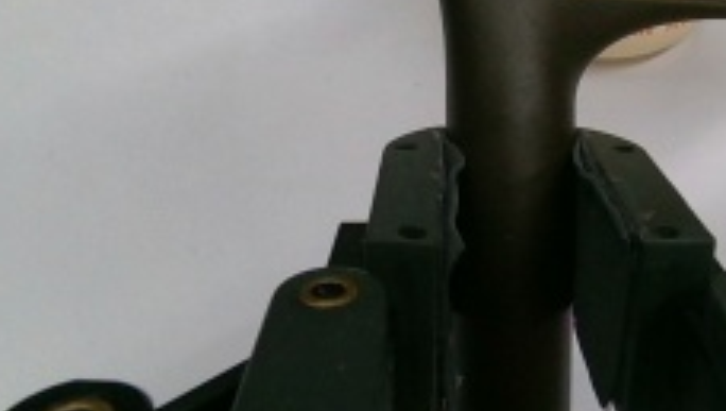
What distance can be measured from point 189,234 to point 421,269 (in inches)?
5.61

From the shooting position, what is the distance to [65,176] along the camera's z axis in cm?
22.4

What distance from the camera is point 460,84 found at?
0.101 m

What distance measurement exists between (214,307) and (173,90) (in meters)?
0.088

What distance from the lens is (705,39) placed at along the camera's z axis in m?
0.258

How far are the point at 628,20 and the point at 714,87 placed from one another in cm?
16.7

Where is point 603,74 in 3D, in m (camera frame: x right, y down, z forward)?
(0.089, -0.049, 0.246)

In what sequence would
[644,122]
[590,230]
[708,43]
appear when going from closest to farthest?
1. [590,230]
2. [644,122]
3. [708,43]

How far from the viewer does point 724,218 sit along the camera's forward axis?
0.206m

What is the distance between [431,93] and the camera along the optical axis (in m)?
0.241

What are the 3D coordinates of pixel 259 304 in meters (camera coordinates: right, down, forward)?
(-0.027, 0.027, 0.194)

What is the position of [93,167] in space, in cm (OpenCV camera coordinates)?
(-8.1, -1.2, 22.5)

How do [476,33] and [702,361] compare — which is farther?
[476,33]

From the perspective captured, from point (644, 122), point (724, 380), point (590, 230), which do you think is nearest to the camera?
point (724, 380)

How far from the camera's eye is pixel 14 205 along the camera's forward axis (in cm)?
21.8

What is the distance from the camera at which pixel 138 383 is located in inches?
7.17

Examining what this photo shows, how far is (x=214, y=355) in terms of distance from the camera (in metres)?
0.186

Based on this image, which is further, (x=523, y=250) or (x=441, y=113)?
(x=441, y=113)

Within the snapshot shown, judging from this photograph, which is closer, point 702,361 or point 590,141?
point 702,361

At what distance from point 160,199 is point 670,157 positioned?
163mm

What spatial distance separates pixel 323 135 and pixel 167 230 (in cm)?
5.7

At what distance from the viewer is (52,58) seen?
25.7 cm

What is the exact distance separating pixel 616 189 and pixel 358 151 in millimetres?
145
